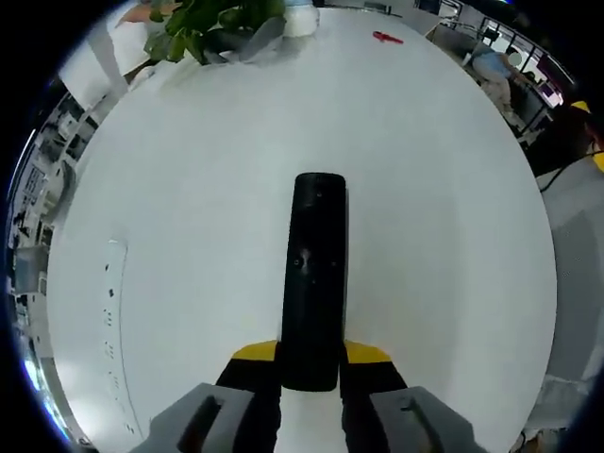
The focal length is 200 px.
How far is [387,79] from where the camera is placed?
211 mm

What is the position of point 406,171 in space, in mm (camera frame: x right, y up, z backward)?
(89, 67, -165)

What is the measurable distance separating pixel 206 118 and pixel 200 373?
11.33 inches

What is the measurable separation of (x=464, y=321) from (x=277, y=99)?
311mm

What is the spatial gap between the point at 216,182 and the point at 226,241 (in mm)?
61

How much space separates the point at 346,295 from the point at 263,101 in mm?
238

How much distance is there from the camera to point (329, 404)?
0.12 meters

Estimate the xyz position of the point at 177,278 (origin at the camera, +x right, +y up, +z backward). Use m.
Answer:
(-0.119, -0.032, -0.146)

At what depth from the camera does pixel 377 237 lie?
0.490 ft

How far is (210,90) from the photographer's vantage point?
220mm

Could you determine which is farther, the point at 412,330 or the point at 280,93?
the point at 280,93

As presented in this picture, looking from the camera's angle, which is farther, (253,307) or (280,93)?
(280,93)

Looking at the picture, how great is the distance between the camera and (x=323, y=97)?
195 millimetres

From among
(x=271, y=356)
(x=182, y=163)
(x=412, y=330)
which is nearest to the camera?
(x=271, y=356)

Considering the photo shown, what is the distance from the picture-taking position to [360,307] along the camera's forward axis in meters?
0.14

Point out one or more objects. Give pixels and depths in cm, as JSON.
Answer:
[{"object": "round white table", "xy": [208, 170], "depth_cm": 17.2}, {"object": "long black remote control", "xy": [314, 274], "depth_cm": 11.2}]

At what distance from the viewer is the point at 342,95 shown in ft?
0.64

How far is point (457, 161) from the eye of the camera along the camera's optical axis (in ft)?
0.55
